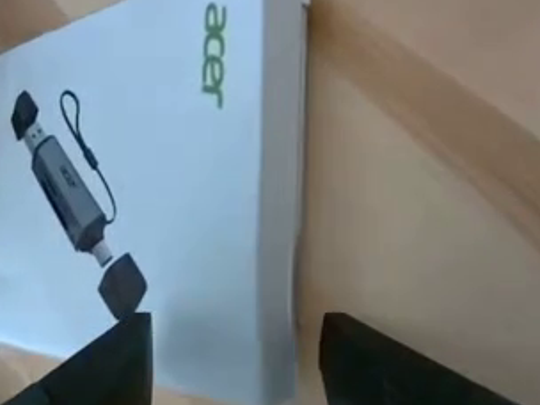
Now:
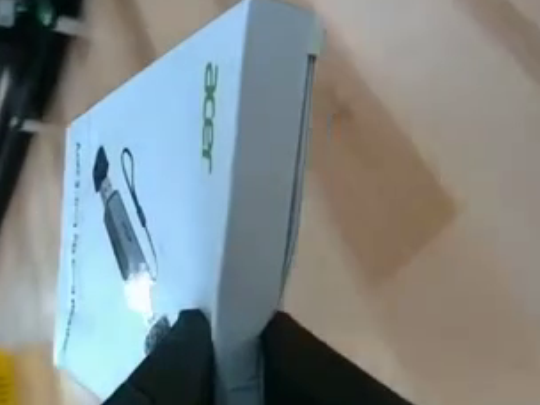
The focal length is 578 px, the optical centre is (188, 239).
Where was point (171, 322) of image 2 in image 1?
moved
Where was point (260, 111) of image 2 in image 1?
moved
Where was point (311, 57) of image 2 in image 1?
moved
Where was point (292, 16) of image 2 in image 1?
moved
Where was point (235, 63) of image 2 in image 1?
moved
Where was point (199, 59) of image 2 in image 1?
moved
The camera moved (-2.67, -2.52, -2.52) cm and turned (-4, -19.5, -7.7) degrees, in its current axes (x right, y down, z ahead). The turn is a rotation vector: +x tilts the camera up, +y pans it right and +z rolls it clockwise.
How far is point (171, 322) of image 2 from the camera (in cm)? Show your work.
Same point in image 1: it moved, so can't triangulate
Estimated depth ≈ 11.7 cm
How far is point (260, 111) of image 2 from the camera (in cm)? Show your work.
Same point in image 1: it moved, so can't triangulate
Estimated depth ≈ 9.6 cm
